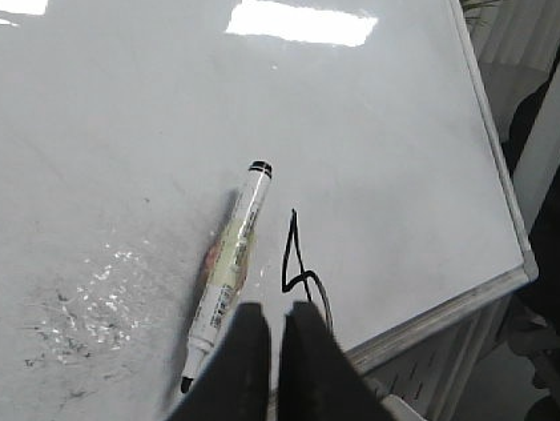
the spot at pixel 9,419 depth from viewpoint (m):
0.29
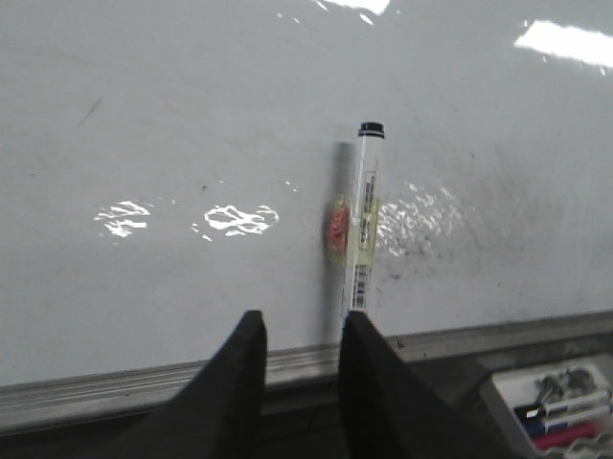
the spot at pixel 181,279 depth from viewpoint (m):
0.25
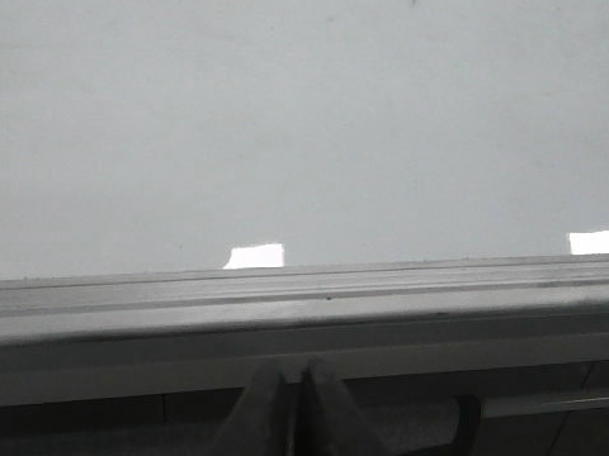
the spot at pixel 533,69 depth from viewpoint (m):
0.23
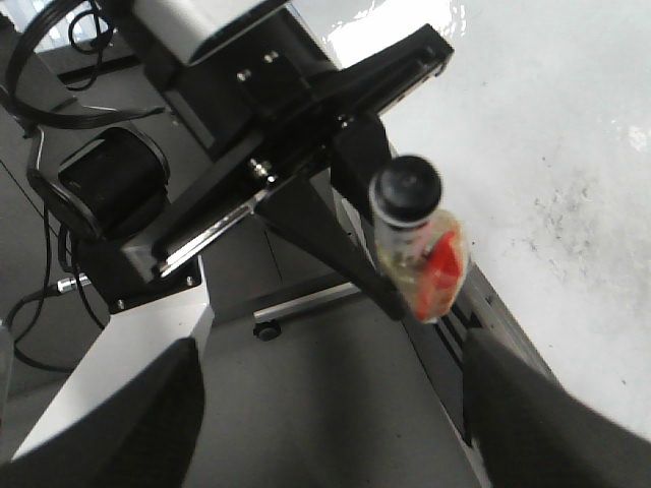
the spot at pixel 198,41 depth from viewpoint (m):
0.15
